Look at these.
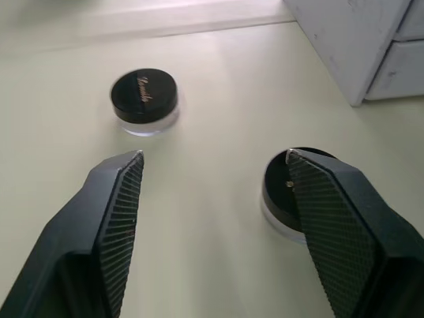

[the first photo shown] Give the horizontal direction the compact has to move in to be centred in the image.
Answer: right
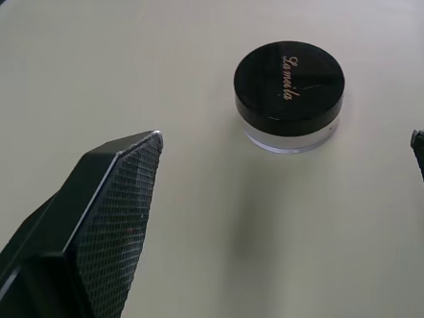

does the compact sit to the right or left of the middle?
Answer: right
